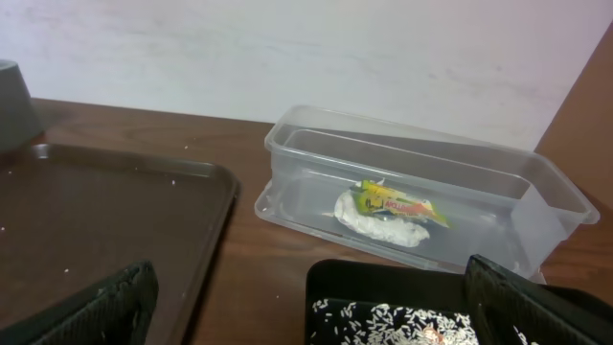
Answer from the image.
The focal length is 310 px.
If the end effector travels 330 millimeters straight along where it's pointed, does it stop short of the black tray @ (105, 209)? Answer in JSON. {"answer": false}
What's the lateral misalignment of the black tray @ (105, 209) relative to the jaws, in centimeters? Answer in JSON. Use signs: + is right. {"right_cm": -22.2}
